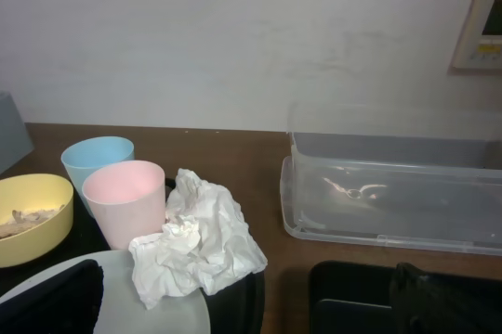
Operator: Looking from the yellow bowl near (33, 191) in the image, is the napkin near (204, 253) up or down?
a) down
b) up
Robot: a)
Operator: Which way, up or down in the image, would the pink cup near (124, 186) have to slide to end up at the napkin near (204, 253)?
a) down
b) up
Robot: a)
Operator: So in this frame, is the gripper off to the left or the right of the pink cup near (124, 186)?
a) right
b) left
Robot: a)
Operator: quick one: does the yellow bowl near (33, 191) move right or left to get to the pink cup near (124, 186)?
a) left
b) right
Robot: b)
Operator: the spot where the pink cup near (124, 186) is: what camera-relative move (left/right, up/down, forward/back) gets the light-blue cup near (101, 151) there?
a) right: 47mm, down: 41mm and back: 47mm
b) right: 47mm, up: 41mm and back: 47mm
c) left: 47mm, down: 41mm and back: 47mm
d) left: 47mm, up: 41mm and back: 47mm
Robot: a)
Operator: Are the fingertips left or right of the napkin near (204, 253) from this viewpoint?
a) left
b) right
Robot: b)
